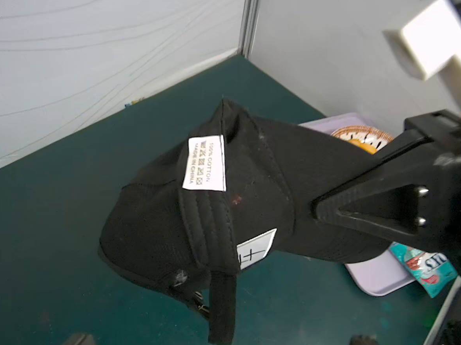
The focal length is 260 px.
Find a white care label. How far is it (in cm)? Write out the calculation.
Position in the image: (203, 161)
Edges: (204, 136), (204, 190)
Span in the image = 190 - 136 = 54 px
Real span ~ 3.0 cm
Distance from the camera = focal length * real span / span in the image = 260 * 3.0 / 54 = 14.4 cm
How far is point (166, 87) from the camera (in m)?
0.68
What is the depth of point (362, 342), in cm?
8.9
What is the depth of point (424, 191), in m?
0.15
